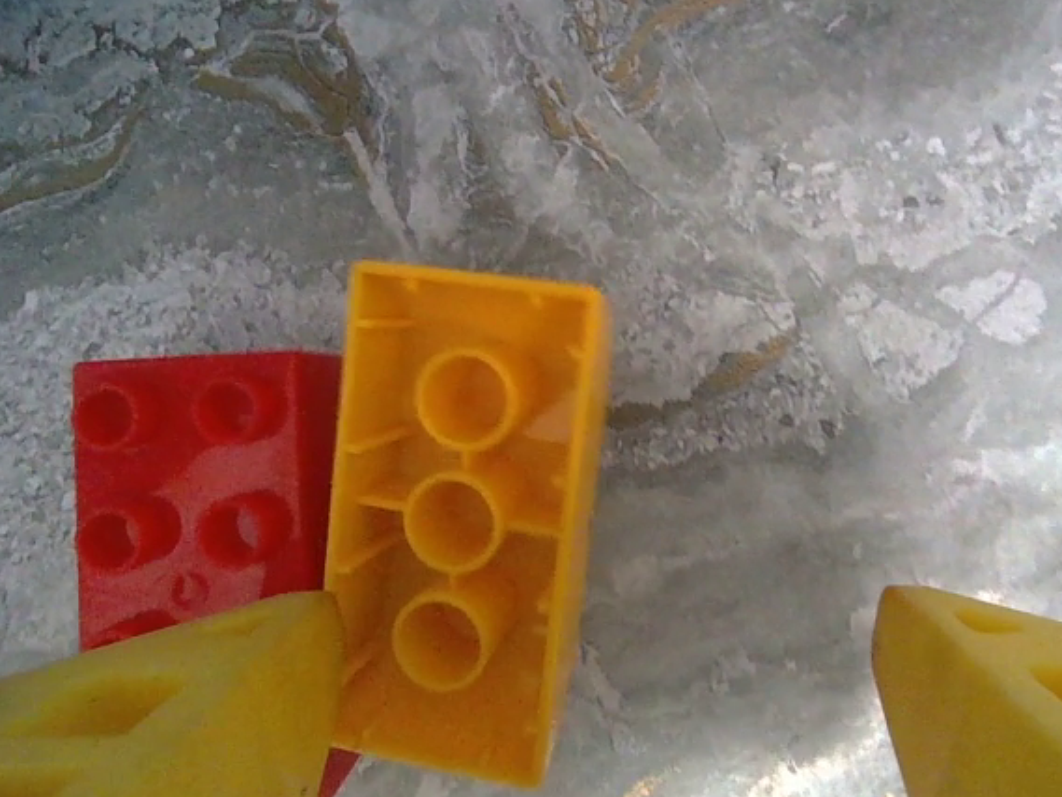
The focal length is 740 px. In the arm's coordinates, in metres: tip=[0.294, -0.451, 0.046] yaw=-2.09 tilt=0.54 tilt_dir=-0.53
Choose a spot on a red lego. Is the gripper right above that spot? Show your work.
Red lego: at (202, 448)
Spot straight below the gripper: (604, 591)
Error right in the image ≈ -0.054 m
Error up in the image ≈ 0.023 m
Image right, in the arm's axes = (cos(yaw), sin(yaw)) = (cos(-2.09), sin(-2.09)) = (-0.496, -0.868)
Image up, in the arm's axes = (-sin(yaw), cos(yaw)) = (0.868, -0.496)
Move = error right * image right + error up * image up = -0.054 * (-0.496, -0.868) + 0.023 * (0.868, -0.496) = (0.047, 0.035) m
New position = tip + move = (0.294, -0.451) + (0.047, 0.035) = (0.341, -0.416) m
Length of the move = sqrt(0.047^2 + 0.035^2) = 0.059 m
Lined up (within 0.02 m)? 0.059 >= 0.02, so no
